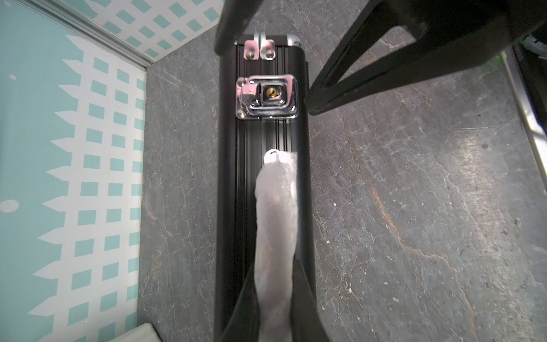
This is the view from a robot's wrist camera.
What is the true length of the chrome latch at (266, 94), not its size in pixels in cm? A rough figure will do. Write numbers in words. four centimetres
